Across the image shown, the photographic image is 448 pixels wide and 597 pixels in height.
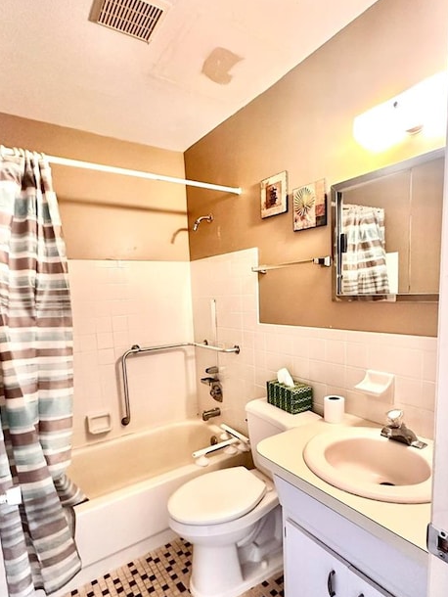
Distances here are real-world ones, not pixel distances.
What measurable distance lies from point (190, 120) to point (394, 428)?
200 cm

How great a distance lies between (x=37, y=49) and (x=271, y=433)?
1976 mm

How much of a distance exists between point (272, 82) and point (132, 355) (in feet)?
5.95

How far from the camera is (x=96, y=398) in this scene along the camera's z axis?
7.13 ft

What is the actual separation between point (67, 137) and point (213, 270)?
3.92 feet

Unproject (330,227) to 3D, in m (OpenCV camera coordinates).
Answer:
(0.48, -0.30, 1.50)

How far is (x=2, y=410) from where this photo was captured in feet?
4.51

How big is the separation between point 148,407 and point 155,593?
1128 millimetres

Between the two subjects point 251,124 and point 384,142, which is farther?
point 251,124

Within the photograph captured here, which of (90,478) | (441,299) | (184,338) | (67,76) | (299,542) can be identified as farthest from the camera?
(184,338)

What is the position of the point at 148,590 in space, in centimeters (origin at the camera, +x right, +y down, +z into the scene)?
(-37, 144, 147)

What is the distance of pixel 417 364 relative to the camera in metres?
1.17

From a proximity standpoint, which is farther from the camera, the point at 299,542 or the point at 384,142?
the point at 384,142

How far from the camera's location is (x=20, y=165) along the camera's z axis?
1.52m

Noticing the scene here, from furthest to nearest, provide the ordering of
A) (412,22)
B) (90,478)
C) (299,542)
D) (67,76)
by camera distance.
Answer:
(90,478) > (67,76) > (412,22) > (299,542)

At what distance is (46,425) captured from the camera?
4.74 ft

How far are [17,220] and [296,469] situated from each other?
5.00ft

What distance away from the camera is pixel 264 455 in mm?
1086

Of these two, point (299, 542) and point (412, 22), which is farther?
point (412, 22)

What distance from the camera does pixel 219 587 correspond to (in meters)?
1.40

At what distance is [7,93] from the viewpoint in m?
1.82

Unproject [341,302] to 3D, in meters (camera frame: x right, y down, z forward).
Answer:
(0.52, 0.03, 1.45)

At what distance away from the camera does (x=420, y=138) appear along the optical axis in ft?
3.91
